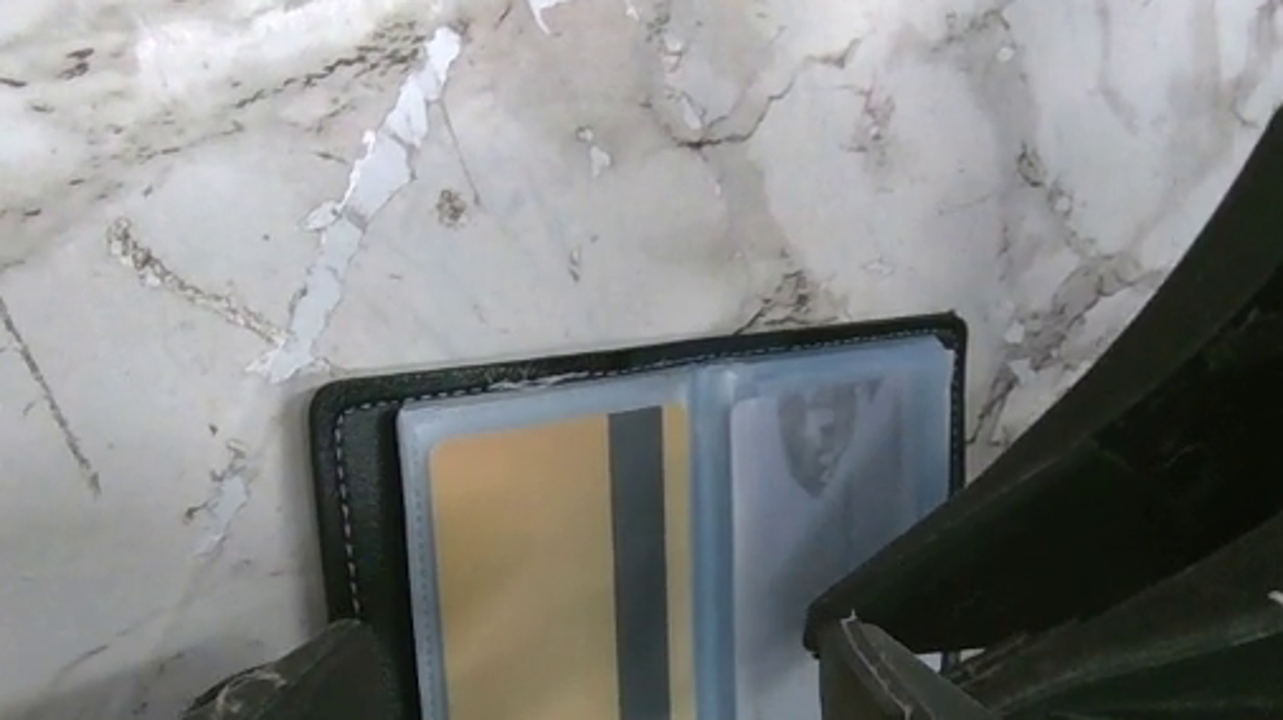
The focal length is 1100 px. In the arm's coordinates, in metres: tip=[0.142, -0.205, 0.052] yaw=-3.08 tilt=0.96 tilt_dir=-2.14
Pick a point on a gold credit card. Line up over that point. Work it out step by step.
Gold credit card: pixel (533, 647)
Spot straight below the gripper: (472, 600)
Gap right in the image ≈ 0.012 m
Gap up in the image ≈ -0.010 m
Image right, in the arm's axes = (cos(yaw), sin(yaw)) = (cos(-3.08), sin(-3.08)) = (-0.998, -0.062)
Image up, in the arm's axes = (-sin(yaw), cos(yaw)) = (0.062, -0.998)
Move = gap right × image right + gap up × image up = 0.012 × (-0.998, -0.062) + (-0.010) × (0.062, -0.998) = (-0.013, 0.009) m
Target = tip + move = (0.142, -0.205) + (-0.013, 0.009) = (0.129, -0.196) m
Distance to move = √((-0.013)² + 0.009²) = 0.016 m
Lined up before moving (within 0.02 m)? 0.016 < 0.02, so yes
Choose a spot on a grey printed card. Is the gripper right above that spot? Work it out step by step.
Grey printed card: pixel (815, 493)
Spot straight below the gripper: (472, 600)
Gap right in the image ≈ 0.080 m
Gap up in the image ≈ 0.010 m
Image right, in the arm's axes = (cos(yaw), sin(yaw)) = (cos(-3.08), sin(-3.08)) = (-0.998, -0.062)
Image up, in the arm's axes = (-sin(yaw), cos(yaw)) = (0.062, -0.998)
Move = gap right × image right + gap up × image up = 0.080 × (-0.998, -0.062) + 0.010 × (0.062, -0.998) = (-0.079, -0.015) m
Target = tip + move = (0.142, -0.205) + (-0.079, -0.015) = (0.063, -0.220) m
Distance to move = √((-0.079)² + (-0.015)²) = 0.080 m
Lined up (within 0.02 m)? 0.080 ≥ 0.02, so no
